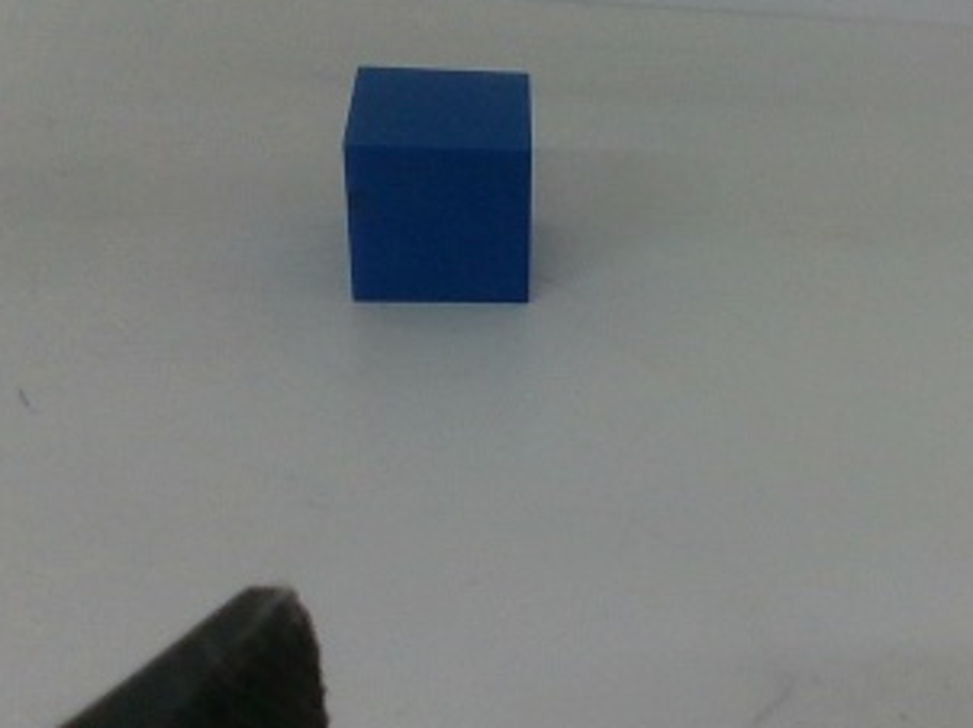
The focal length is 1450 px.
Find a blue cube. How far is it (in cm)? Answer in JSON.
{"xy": [443, 120], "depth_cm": 42.1}
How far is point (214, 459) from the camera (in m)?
0.360
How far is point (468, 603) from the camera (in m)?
0.324
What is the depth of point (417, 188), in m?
0.410
